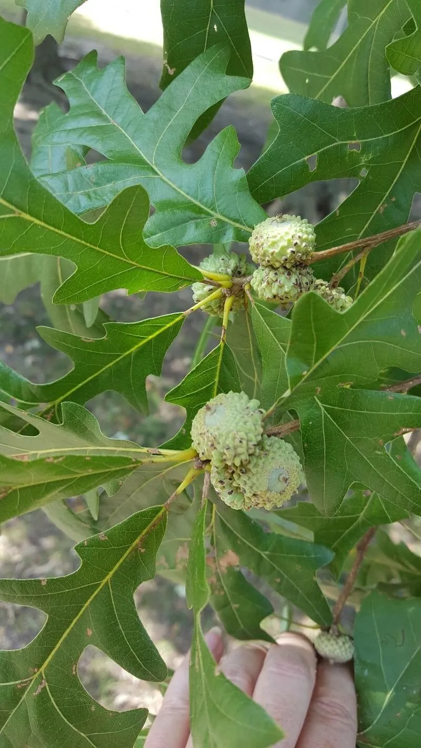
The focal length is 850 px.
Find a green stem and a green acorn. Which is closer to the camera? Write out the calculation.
Green stem: pixel (202, 341), depth ≈ 35.6 cm
Green acorn: pixel (227, 429), depth ≈ 24.7 cm
Depths: 24.7 < 35.6
Closer to the camera: green acorn
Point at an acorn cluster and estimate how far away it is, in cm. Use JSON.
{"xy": [243, 453], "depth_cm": 24.7}
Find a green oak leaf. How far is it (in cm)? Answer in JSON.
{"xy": [156, 151], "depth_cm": 29.7}
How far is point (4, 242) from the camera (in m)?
0.25
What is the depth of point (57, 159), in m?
0.35
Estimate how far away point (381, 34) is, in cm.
30.8
